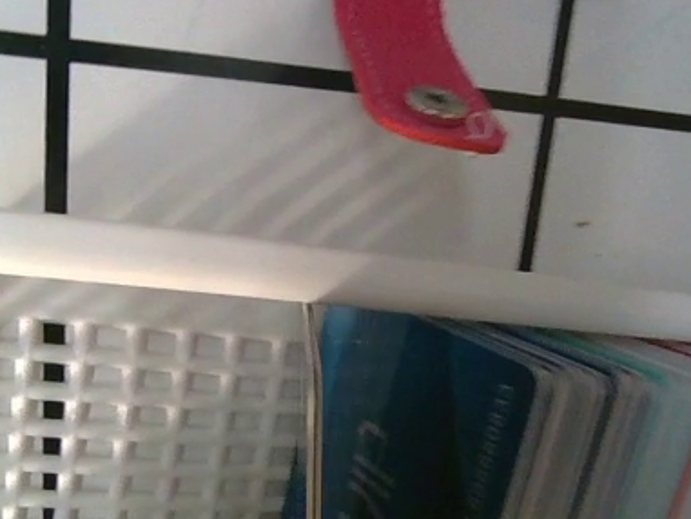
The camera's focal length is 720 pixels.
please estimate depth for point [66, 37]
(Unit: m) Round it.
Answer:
0.12m
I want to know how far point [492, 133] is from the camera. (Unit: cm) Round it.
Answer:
11cm
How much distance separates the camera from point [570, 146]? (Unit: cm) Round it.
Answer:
16cm
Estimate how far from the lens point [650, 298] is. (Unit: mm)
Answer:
124mm
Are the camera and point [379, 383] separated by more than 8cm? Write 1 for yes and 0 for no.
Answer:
1
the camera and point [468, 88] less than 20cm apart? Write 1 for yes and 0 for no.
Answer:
1
